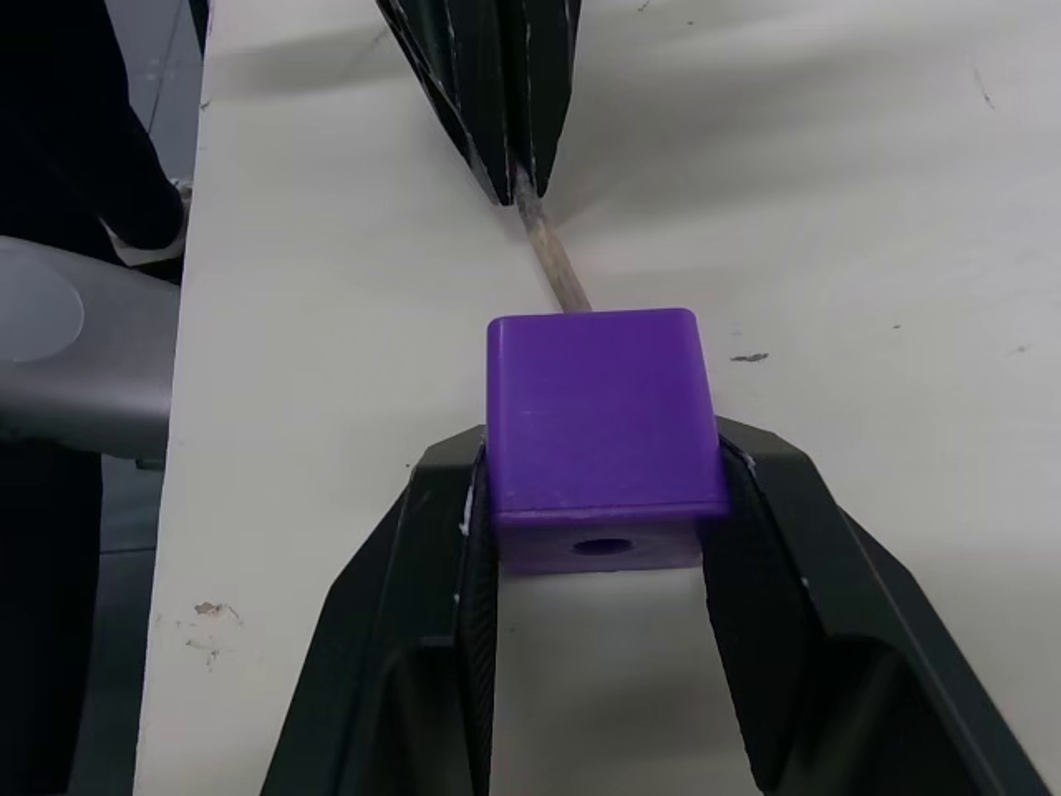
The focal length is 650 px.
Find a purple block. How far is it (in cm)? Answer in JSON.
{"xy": [600, 390], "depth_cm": 8.3}
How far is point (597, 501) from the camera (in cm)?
7.6
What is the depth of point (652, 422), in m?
0.081
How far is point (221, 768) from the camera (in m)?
0.087
